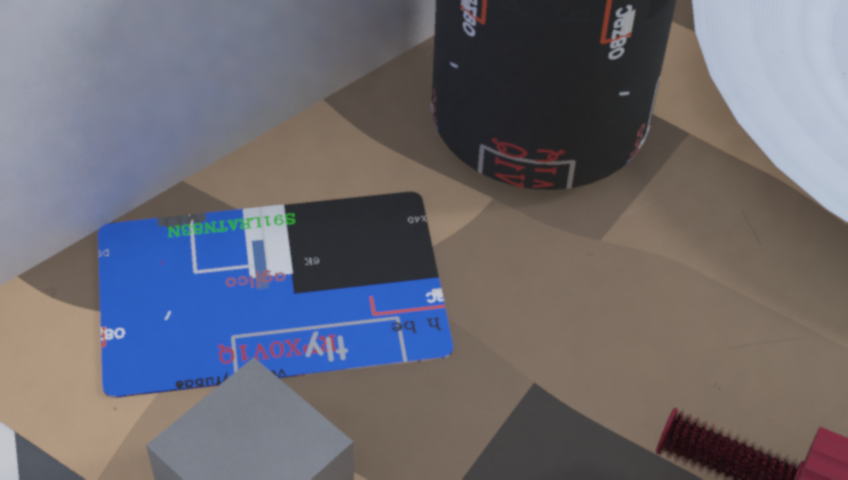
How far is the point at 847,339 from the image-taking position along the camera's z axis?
36.9 centimetres

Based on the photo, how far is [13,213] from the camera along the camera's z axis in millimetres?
358

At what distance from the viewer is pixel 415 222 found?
0.387 metres

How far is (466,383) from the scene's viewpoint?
35.8 cm

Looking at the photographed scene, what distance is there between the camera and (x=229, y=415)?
0.314 m

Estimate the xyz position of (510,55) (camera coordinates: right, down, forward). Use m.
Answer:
(0.021, -0.045, 0.354)

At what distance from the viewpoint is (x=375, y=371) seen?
35.9 centimetres

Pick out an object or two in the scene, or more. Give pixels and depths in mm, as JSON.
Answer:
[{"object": "bolt", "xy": [748, 461], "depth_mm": 326}]

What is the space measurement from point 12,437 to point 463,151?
0.136 meters

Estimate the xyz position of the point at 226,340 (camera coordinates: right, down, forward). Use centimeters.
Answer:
(-4.9, 2.5, 36.3)

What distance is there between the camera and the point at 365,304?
37.0cm

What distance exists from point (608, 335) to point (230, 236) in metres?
0.101

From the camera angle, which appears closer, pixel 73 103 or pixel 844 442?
pixel 844 442

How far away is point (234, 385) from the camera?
1.047 ft

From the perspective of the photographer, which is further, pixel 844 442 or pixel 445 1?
pixel 445 1

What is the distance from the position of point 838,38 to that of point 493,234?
12.6 cm

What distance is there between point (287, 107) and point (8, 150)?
0.088 m

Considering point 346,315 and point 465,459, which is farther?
point 346,315
